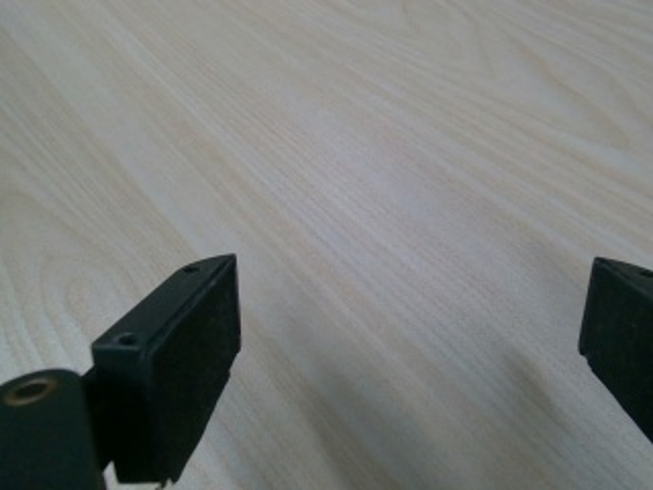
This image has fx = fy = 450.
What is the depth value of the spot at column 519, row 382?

0.114 m

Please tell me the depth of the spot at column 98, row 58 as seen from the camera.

0.203 m

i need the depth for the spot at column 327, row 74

0.180 m

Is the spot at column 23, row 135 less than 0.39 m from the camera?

Yes

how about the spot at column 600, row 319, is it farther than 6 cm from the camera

Yes

